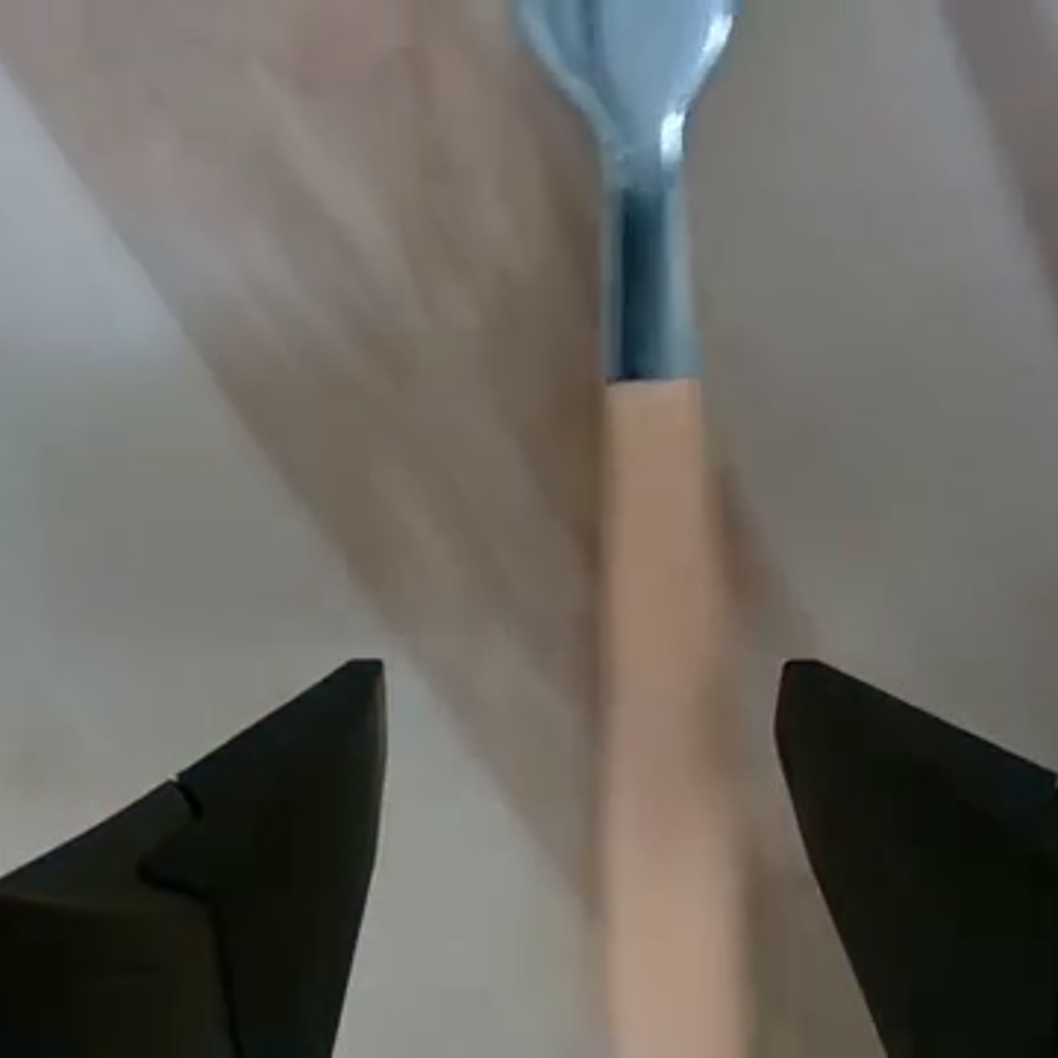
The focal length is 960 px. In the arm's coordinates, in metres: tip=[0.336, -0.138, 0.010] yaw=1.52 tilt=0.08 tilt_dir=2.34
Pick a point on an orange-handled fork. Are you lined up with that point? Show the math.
Orange-handled fork: pixel (659, 677)
Going straight down, the gripper lands at: (577, 677)
Gap right in the image ≈ 0.010 m
Gap up in the image ≈ 0.003 m
Image right, in the arm's axes = (cos(yaw), sin(yaw)) = (cos(1.52), sin(1.52)) = (0.051, 0.999)
Image up, in the arm's axes = (-sin(yaw), cos(yaw)) = (-0.999, 0.051)
Move = gap right × image right + gap up × image up = 0.010 × (0.051, 0.999) + 0.003 × (-0.999, 0.051) = (-0.002, 0.010) m
New position = tip + move = (0.336, -0.138) + (-0.002, 0.010) = (0.334, -0.128) m
Distance to move = √((-0.002)² + 0.010²) = 0.010 m
Lined up (within 0.02 m)? 0.010 < 0.02, so yes
